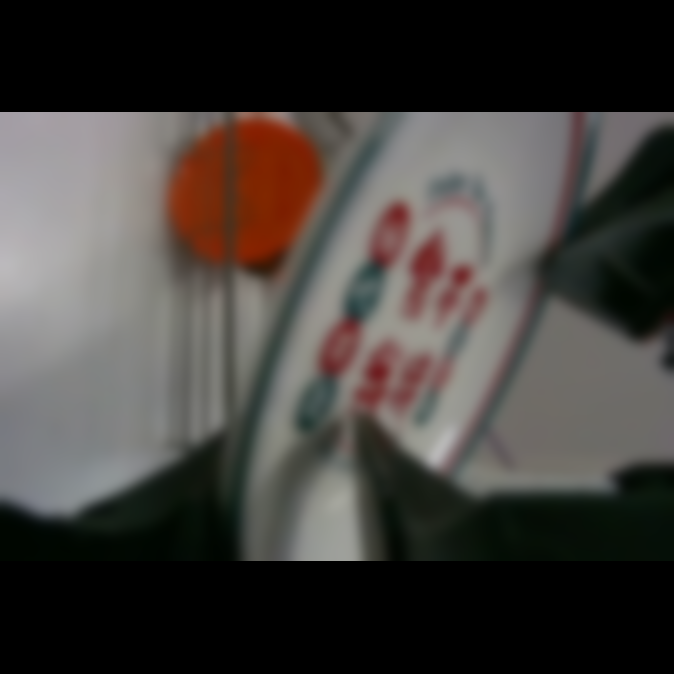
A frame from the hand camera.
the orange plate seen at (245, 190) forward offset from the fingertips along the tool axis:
0.322 m
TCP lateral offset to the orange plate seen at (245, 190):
0.065 m left
